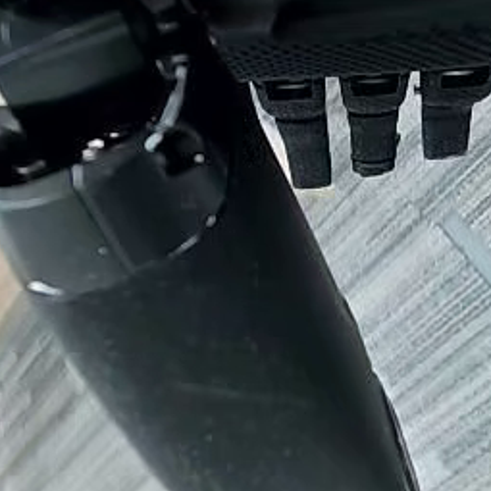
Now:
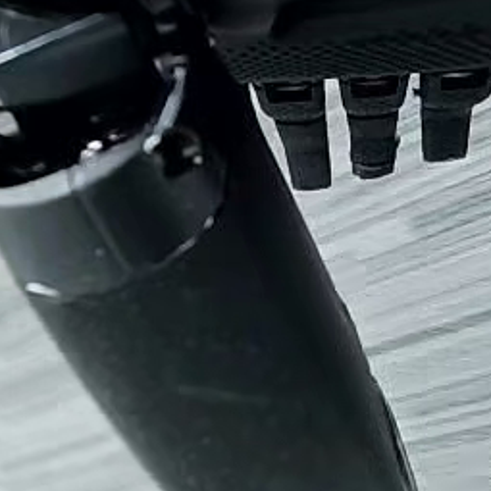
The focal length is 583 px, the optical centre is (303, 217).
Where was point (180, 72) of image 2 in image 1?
on the gripper
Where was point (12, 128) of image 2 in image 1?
on the gripper
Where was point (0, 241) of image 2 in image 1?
on the gripper
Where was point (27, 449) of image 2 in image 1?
out of view
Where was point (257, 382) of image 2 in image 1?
on the gripper
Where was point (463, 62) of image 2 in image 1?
on the gripper
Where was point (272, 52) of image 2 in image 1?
on the gripper
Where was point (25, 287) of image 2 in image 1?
on the gripper
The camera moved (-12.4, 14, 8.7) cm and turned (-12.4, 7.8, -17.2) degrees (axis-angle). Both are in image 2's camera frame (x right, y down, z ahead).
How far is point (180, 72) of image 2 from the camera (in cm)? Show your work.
Match in image 1: it moves with the camera, so can't triangulate
Estimated depth ≈ 6.6 cm
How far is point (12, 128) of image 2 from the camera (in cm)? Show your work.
Match in image 1: it moves with the camera, so can't triangulate
Estimated depth ≈ 6.8 cm
